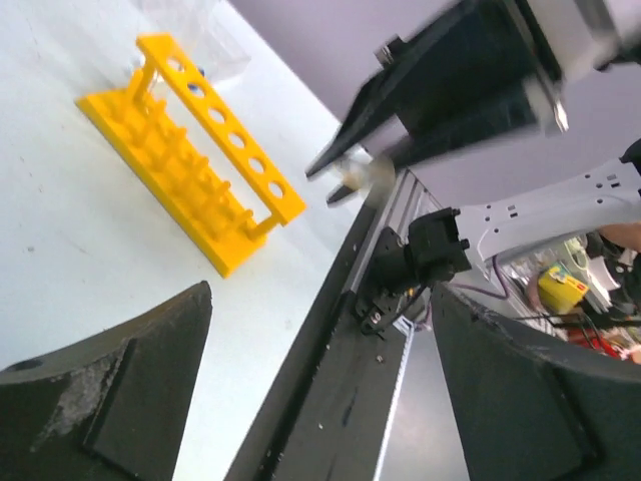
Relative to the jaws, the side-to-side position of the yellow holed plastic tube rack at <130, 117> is 19.6 cm to the left.
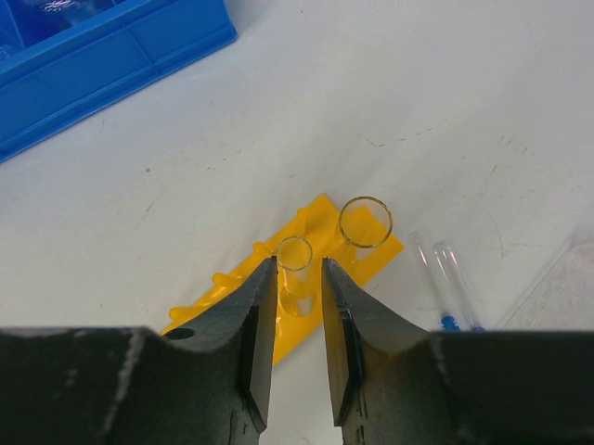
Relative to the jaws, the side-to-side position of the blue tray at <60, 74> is 19.5 cm to the left.
